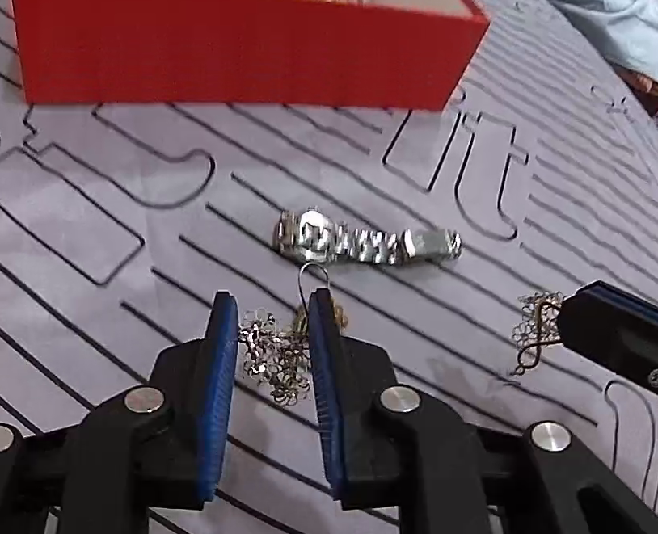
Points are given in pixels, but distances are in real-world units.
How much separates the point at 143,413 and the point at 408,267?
0.157m

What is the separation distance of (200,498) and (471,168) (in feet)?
0.758

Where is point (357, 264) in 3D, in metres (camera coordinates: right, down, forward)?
(0.012, -0.001, 0.211)

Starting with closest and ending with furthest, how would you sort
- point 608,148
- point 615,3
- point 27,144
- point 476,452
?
1. point 476,452
2. point 27,144
3. point 608,148
4. point 615,3

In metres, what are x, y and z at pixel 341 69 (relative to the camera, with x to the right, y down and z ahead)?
(0.007, -0.095, 0.228)

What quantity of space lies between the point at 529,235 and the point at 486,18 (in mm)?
116

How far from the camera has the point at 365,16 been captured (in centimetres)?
20.1

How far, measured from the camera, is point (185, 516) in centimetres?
14.1

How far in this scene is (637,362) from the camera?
11.7 centimetres

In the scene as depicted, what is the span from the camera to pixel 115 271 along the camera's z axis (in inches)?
6.78

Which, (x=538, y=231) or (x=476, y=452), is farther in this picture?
(x=538, y=231)

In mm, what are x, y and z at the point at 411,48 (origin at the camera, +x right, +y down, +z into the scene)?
(43, -106, 226)

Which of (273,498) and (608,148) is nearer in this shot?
(273,498)

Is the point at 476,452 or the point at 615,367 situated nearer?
the point at 476,452

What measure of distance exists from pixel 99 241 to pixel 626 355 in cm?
18.3

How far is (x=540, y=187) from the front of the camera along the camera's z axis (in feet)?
0.899

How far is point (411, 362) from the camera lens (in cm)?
19.5

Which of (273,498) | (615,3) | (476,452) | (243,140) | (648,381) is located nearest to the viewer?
(476,452)

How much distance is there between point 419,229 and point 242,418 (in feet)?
0.386

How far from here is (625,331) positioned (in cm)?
12.4

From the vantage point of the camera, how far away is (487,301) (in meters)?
0.221

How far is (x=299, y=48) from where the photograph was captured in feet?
0.685

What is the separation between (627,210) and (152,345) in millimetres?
297
